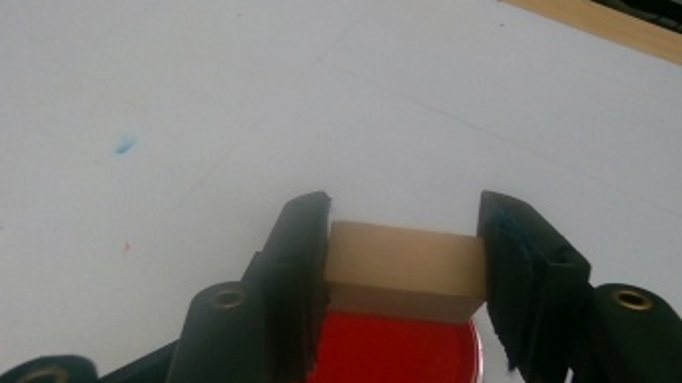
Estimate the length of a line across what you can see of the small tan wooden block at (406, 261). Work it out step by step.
Physical size ≈ 1.9 cm
Edges: (401, 315), (410, 230)
Size in pixels = √((410 - 401)² + (315 - 230)²) = 85 px
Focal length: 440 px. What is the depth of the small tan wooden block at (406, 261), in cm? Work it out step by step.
Distance from the camera = focal length · physical size / size in pixels = 440 · 1.9 / 85 = 9.8 cm
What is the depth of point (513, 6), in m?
0.342
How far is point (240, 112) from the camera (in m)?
0.243
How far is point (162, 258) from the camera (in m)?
0.189
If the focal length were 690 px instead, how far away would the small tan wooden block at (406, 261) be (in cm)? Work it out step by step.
Distance from the camera = focal length · physical size / size in pixels = 690 · 1.9 / 85 = 15.4 cm
